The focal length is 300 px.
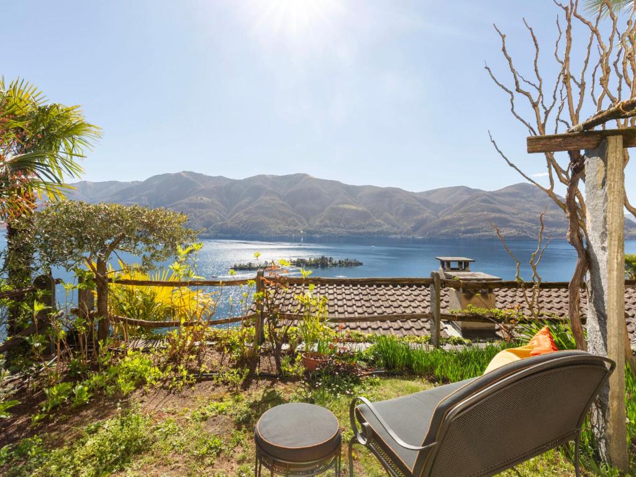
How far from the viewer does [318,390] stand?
10.6 ft

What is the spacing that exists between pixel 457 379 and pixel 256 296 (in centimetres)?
252

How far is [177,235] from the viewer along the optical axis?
3752mm

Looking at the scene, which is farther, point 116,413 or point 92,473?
point 116,413

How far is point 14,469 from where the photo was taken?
6.64 feet

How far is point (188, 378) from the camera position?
11.2ft

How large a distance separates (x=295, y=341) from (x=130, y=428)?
1986 mm

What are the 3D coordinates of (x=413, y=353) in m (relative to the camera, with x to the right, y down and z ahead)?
(1.19, 1.43, 3.69)

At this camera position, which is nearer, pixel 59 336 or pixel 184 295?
pixel 59 336

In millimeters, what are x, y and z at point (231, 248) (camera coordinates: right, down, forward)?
(-20343, 2260, 69688)

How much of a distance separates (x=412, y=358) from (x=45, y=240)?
435 centimetres

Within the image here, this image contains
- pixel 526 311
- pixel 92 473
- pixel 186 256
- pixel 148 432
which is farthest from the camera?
pixel 526 311

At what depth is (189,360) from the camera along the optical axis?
380 cm

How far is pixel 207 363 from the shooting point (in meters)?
3.79

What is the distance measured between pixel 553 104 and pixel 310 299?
138 inches

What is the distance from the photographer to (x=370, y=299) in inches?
372

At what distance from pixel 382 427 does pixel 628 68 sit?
5.37 metres

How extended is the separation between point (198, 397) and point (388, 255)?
59.6 meters

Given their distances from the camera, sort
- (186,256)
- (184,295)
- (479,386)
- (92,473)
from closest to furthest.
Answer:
1. (479,386)
2. (92,473)
3. (186,256)
4. (184,295)

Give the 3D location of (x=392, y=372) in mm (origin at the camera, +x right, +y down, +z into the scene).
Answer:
(909, 1640, 3637)

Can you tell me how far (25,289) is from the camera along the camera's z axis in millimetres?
3424

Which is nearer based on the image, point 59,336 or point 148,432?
point 148,432

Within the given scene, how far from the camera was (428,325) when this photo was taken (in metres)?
8.00
